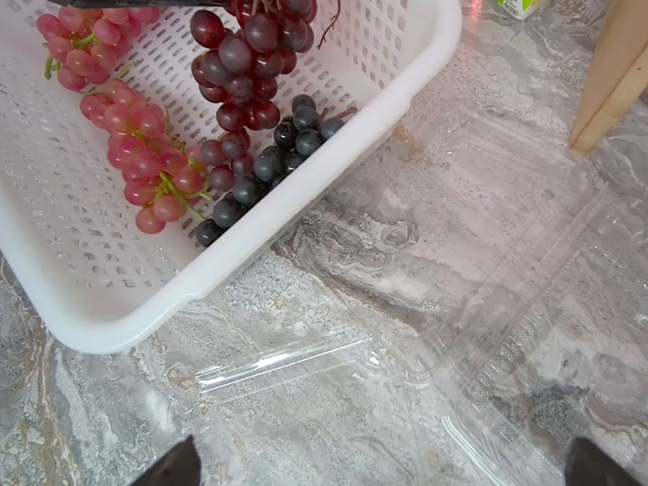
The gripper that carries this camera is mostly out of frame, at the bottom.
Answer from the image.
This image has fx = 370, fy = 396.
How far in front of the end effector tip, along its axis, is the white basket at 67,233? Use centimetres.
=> 13.2 cm
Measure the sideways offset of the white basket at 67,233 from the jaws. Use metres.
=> left 0.180 m
